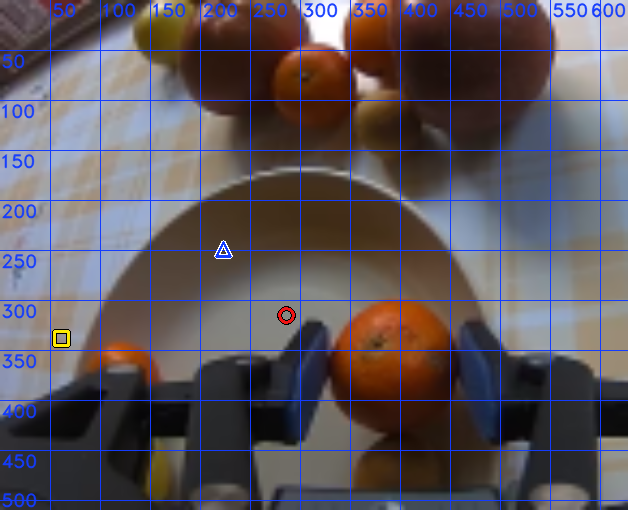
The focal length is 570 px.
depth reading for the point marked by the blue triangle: 25 cm.
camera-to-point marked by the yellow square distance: 32 cm.
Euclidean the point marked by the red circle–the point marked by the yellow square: 17 cm.
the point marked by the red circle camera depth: 23 cm.
